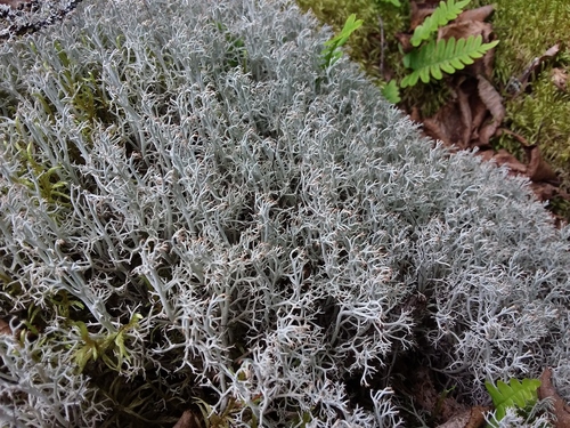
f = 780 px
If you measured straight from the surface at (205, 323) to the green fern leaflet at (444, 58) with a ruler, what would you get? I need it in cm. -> distance from the surface at (205, 323) to the green fern leaflet at (444, 58) is roughly 16.8 centimeters
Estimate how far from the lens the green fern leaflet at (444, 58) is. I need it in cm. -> From the lens, the green fern leaflet at (444, 58) is about 31.3 centimeters away.
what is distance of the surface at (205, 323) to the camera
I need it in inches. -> In this image, the depth of the surface at (205, 323) is roughly 7.9 inches.
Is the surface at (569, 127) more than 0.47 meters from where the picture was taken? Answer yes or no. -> No
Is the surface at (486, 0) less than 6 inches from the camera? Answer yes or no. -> No
